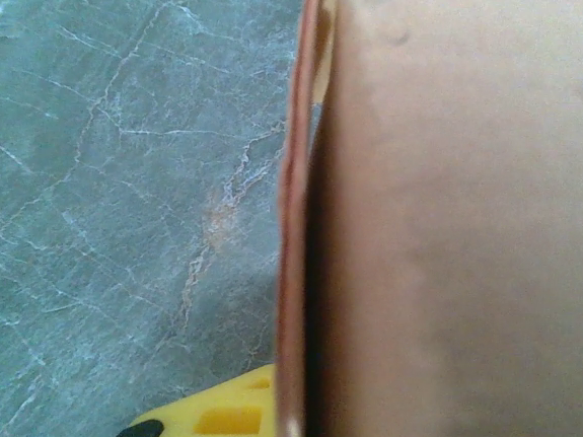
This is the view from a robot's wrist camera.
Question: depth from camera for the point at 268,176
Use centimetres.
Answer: Around 13.8 cm.

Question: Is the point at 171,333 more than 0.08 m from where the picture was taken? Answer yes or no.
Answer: Yes.

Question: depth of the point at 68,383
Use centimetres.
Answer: Around 10.9 cm.

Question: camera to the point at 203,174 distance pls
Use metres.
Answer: Around 0.134 m.

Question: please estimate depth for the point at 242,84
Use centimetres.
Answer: Around 14.6 cm.

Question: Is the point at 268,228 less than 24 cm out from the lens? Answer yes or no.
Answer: Yes.

